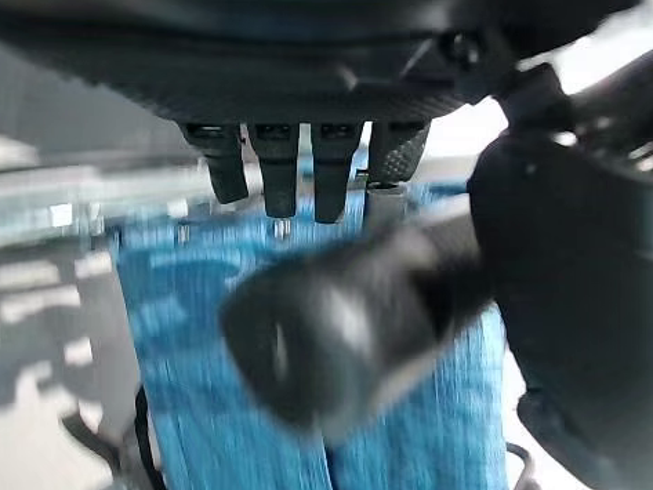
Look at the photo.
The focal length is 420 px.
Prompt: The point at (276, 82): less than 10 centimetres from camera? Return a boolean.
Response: True

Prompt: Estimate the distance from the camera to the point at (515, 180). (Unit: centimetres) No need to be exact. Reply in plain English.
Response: The point at (515, 180) has a depth from the camera of 6 centimetres.

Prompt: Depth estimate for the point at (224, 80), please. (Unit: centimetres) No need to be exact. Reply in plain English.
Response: Measured from the camera, the point at (224, 80) is 6 centimetres away.

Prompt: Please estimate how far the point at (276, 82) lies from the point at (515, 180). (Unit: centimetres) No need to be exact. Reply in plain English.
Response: distance from the point at (276, 82) to the point at (515, 180) is roughly 4 centimetres

